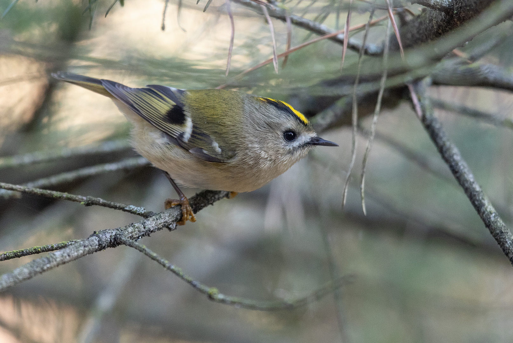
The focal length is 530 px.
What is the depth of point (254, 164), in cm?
17.5
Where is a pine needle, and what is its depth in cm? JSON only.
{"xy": [356, 107], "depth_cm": 14.5}
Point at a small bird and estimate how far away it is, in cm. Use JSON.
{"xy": [209, 135], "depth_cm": 18.2}
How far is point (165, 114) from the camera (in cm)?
18.6
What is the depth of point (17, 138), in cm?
21.2
